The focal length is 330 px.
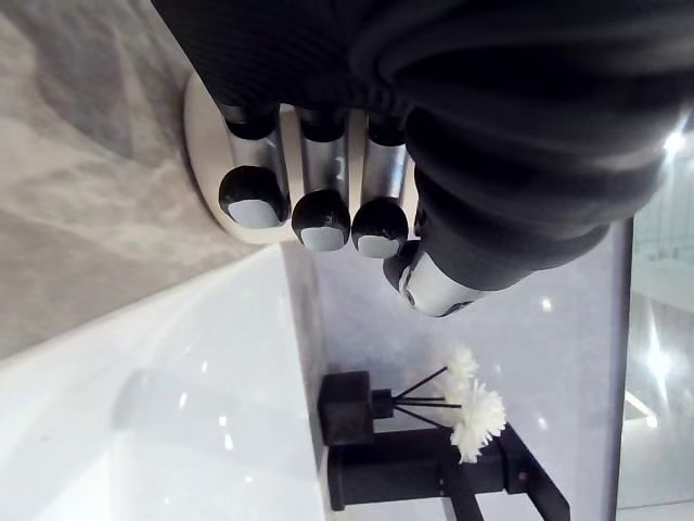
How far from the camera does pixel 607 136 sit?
43mm

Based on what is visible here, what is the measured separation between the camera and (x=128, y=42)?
0.290 ft

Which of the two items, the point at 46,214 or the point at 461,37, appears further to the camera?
the point at 46,214

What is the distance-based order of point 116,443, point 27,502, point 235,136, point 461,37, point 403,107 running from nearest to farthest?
point 461,37
point 403,107
point 235,136
point 27,502
point 116,443

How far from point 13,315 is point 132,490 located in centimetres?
17.1

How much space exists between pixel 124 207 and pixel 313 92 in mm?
66

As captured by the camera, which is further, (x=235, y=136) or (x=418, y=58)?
(x=235, y=136)

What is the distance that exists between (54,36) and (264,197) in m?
0.06

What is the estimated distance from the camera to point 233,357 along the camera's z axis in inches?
7.56

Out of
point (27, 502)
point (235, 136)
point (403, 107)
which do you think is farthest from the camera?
point (27, 502)

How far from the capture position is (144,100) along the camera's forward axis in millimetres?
97

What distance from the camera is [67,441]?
0.16m

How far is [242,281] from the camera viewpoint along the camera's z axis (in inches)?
7.35

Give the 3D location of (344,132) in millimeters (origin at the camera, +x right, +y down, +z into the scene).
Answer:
(-4, -46, 110)

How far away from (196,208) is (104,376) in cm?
10.6

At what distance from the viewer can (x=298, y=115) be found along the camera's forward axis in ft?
0.34

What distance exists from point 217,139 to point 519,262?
0.351 ft

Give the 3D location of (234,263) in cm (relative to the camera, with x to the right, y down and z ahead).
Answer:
(-6.7, -0.4, 17.8)

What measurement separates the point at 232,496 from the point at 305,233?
0.615ft

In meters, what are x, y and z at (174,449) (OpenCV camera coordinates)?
(-0.106, 0.104, 0.189)

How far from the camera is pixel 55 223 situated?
7.4 centimetres

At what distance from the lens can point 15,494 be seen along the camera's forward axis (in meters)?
0.14

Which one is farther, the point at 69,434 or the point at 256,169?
the point at 69,434
